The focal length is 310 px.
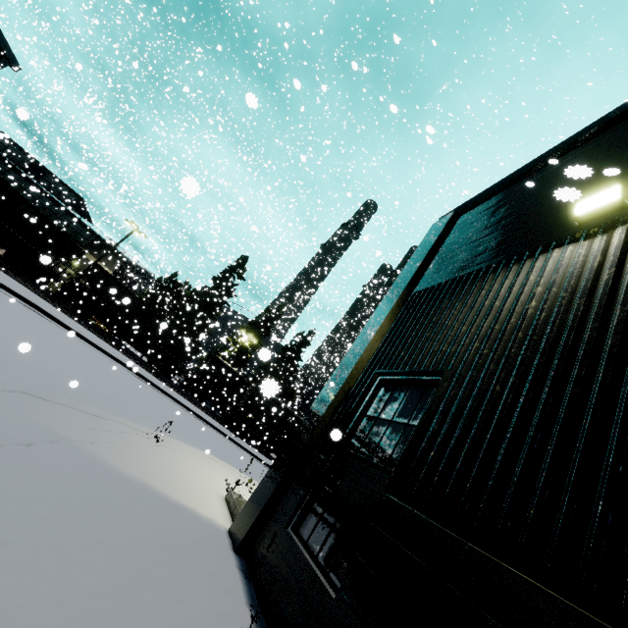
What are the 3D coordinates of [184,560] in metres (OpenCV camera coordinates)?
(-1.34, 2.56, 3.25)

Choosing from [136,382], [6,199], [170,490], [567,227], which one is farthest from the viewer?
[6,199]

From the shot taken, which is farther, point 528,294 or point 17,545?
point 528,294

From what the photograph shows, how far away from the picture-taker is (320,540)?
3.68 metres

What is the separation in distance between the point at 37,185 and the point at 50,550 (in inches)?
1765

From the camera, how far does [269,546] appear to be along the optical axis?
13.2ft

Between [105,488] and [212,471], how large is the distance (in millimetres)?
5207

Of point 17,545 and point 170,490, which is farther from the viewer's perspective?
point 170,490

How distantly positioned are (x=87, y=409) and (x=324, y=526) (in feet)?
14.8

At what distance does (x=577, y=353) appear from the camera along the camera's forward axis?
2.59 meters

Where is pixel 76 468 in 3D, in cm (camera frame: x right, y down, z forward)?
(-258, 168, 340)

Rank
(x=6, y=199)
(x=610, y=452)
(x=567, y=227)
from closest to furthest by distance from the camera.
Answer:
(x=610, y=452), (x=567, y=227), (x=6, y=199)

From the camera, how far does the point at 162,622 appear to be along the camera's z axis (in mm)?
2281

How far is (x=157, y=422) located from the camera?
35.2ft

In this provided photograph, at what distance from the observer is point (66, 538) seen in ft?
7.79

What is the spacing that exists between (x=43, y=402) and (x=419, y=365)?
5334mm

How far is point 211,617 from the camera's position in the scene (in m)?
2.71

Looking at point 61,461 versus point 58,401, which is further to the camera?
point 58,401

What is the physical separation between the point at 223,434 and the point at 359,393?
66.9 feet

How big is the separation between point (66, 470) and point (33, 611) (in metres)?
1.83

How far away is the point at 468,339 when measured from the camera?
3.86 meters

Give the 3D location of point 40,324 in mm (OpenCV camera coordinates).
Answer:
(-10716, 404, 12312)

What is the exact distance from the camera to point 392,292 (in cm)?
660
